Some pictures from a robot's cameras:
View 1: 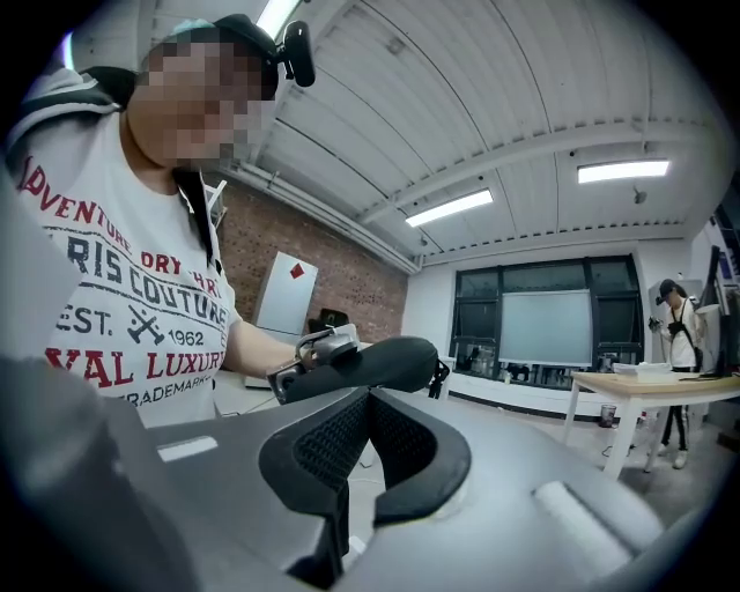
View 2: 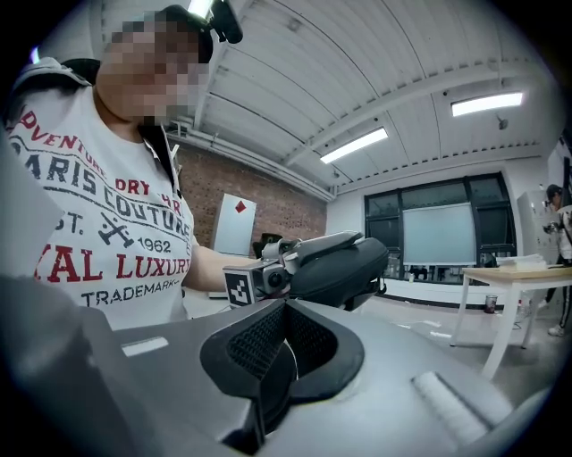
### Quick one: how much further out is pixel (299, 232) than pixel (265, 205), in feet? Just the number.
1.8

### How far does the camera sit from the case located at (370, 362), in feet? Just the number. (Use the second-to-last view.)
0.4

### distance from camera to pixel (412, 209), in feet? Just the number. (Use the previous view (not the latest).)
8.5

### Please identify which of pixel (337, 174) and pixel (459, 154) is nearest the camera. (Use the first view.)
pixel (459, 154)

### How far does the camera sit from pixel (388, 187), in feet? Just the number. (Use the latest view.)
9.3

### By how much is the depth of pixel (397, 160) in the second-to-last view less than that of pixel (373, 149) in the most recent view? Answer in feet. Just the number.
1.1

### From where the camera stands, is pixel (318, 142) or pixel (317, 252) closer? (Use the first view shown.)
pixel (318, 142)

